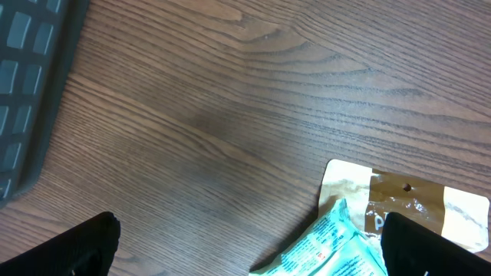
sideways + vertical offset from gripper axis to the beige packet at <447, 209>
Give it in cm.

19.5 cm to the right, 9.4 cm down.

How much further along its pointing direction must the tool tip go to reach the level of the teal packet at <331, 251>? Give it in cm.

8.5 cm.

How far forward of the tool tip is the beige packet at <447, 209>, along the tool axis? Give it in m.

0.113 m.

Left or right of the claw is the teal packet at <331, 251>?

Right.

